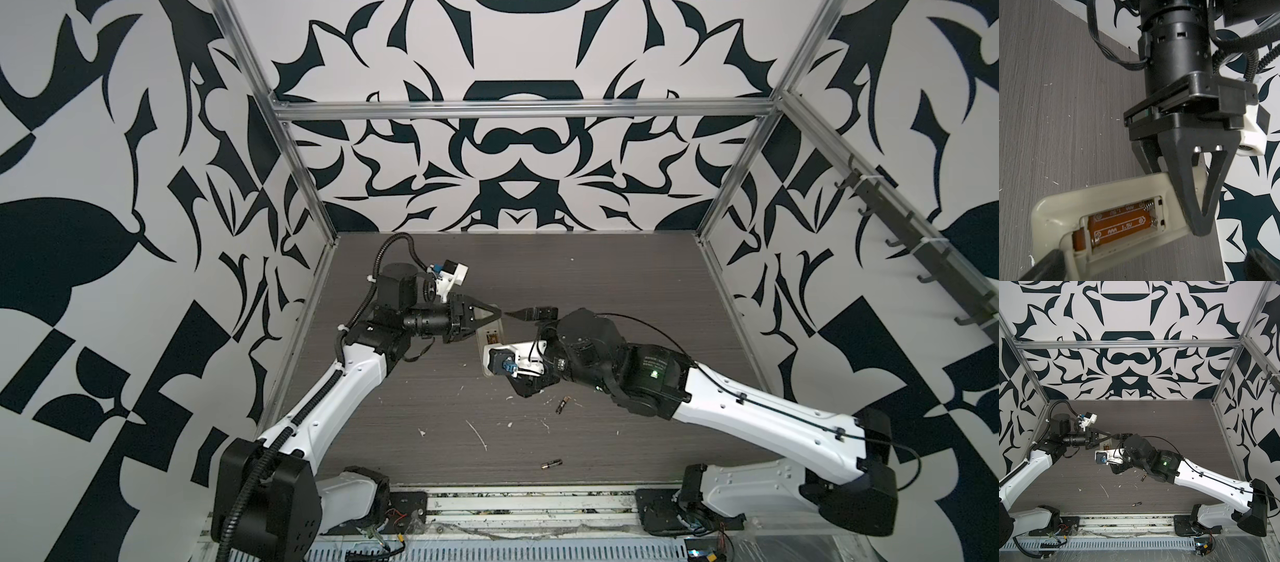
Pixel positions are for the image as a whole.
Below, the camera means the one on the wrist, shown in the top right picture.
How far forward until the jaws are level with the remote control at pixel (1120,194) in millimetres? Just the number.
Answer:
37
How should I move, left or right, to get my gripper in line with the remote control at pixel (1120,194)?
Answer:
left
